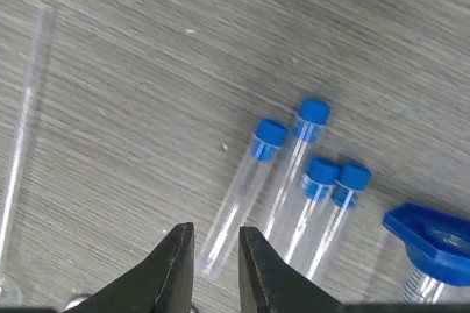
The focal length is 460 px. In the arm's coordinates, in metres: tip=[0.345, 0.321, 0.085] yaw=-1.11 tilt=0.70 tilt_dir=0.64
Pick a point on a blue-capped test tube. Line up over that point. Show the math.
Blue-capped test tube: pixel (270, 134)
Spot straight below the gripper: (239, 191)
Offset right in the image ≈ 0.014 m
Offset up in the image ≈ 0.028 m
Image right, in the arm's axes = (cos(yaw), sin(yaw)) = (cos(-1.11), sin(-1.11)) = (0.445, -0.896)
Image up, in the arm's axes = (-sin(yaw), cos(yaw)) = (0.896, 0.445)
Move = offset right · image right + offset up · image up = 0.014 · (0.445, -0.896) + 0.028 · (0.896, 0.445) = (0.031, 0.000) m
Target = tip + move = (0.345, 0.321) + (0.031, 0.000) = (0.376, 0.321) m
Length of the move = √(0.031² + 0.000²) = 0.031 m
Lined up to begin with (within 0.02 m)? 0.031 ≥ 0.02, so no
